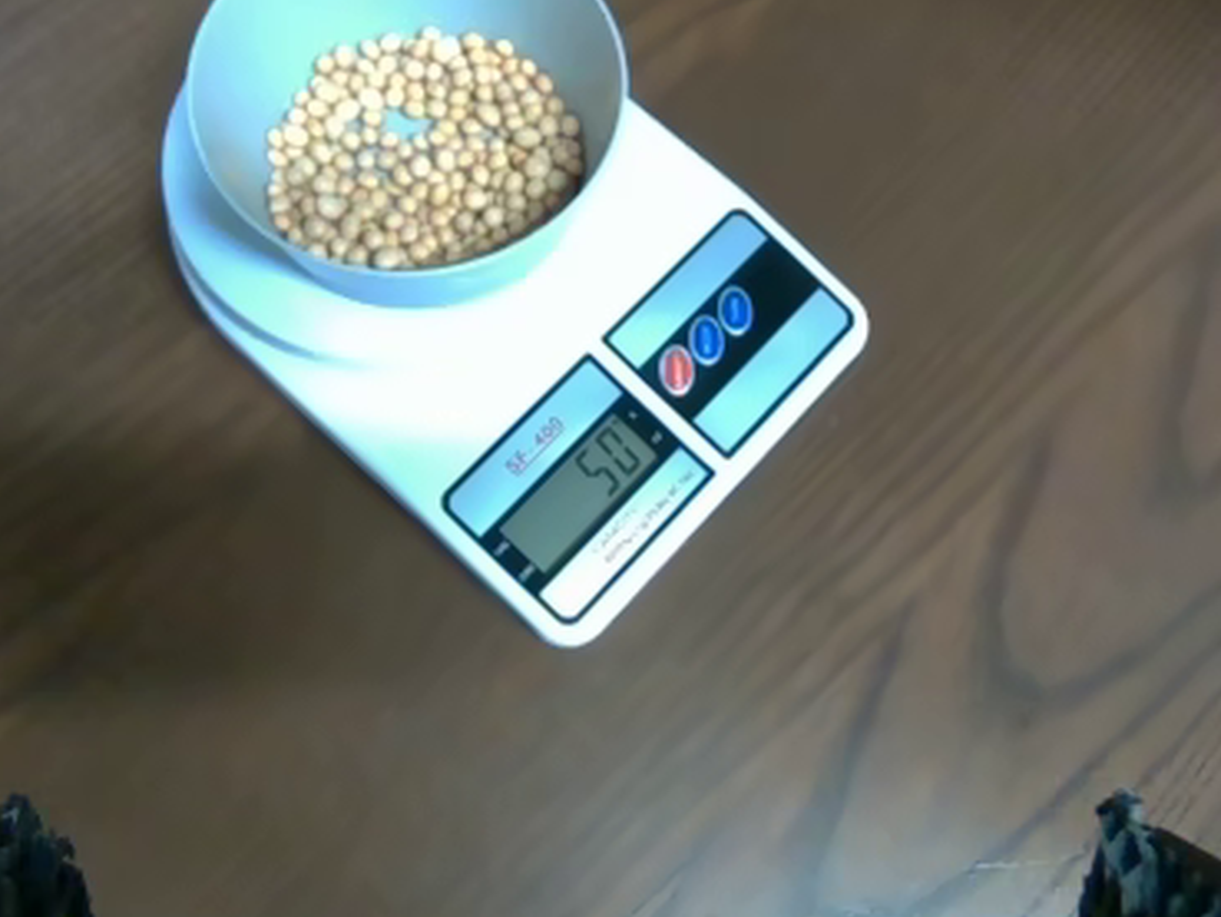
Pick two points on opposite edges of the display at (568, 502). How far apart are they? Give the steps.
Actual size ≈ 5.1 cm
Edge pixels: (521, 550), (636, 435)
Apparent size = √((636 − 521)² + (550 − 435)²) = 163 px
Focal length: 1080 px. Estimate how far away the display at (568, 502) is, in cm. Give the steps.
Distance from the camera = focal length × actual size ÷ apparent size = 1080 × 5.1 ÷ 163 = 33.8 cm
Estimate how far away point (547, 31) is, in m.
0.33
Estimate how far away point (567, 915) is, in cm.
31.6
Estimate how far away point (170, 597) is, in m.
0.34
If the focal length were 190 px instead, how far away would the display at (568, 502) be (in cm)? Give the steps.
Distance from the camera = focal length × actual size ÷ apparent size = 190 × 5.1 ÷ 163 = 5.9 cm
